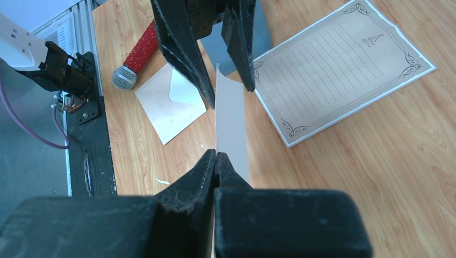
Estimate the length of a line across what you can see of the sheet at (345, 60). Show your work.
Physical size ≈ 25.7 cm
Opposite edges: (263, 105), (400, 31)
Size in pixels = √((400 - 263)² + (105 - 31)²) = 156 px
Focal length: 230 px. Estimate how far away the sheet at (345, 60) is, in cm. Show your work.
Depth = focal length · physical size / size in pixels = 230 · 25.7 / 156 = 37.9 cm
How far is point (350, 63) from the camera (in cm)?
39.3
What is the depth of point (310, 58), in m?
0.418
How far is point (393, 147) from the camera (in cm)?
34.4
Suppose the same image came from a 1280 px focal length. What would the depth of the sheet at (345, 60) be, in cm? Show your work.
Depth = focal length · physical size / size in pixels = 1280 · 25.7 / 156 = 210.9 cm
